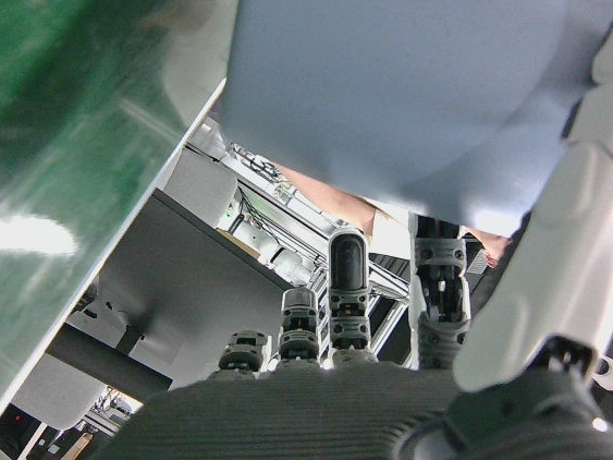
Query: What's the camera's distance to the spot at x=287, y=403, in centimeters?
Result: About 10.7 cm
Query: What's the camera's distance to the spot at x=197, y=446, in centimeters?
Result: About 9.7 cm
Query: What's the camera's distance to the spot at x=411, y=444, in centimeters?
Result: About 9.6 cm
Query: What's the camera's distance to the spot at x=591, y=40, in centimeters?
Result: About 12.1 cm
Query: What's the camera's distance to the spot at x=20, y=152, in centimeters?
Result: About 18.1 cm
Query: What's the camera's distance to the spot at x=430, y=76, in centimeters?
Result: About 12.8 cm
